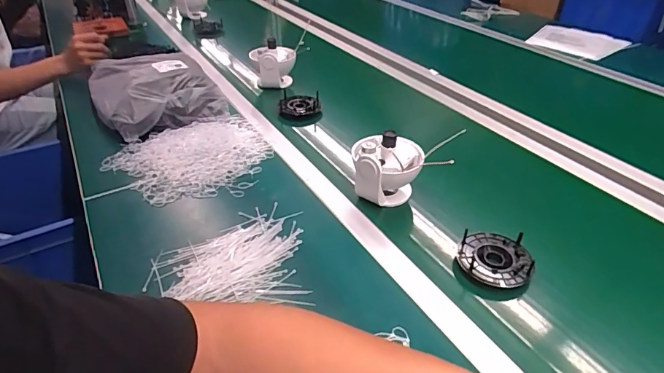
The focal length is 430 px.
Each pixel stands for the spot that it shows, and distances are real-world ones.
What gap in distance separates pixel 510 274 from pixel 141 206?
0.581 metres

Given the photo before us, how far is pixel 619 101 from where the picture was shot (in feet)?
7.038

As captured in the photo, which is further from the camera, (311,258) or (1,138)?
(1,138)

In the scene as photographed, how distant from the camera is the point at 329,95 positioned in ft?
4.054

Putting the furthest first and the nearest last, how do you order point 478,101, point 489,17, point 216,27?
point 489,17, point 216,27, point 478,101

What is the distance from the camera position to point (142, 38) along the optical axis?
133.0 centimetres

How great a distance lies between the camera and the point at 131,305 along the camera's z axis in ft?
0.989

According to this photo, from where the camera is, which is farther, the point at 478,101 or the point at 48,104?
the point at 48,104

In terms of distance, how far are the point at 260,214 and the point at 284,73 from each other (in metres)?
0.521

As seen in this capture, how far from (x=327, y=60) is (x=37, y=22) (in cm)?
158.9

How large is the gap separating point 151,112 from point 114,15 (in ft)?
2.228

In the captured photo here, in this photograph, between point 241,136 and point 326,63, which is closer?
point 241,136

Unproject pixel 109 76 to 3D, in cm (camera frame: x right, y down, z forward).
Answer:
(-51.6, -25.4, 98.8)

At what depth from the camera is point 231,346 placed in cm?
32.4

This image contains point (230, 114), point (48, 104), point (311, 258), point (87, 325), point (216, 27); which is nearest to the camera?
point (87, 325)

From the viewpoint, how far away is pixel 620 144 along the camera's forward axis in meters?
2.138

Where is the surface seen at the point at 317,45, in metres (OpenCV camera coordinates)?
(-0.037, -0.365, 1.103)

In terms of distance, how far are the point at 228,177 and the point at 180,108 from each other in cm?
22.8

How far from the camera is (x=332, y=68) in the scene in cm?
116.6

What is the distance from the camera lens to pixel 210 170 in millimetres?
768

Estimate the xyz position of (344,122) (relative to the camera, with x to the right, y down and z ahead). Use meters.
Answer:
(0.037, -0.196, 1.307)

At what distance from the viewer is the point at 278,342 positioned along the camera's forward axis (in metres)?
0.325

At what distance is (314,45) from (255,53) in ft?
0.507
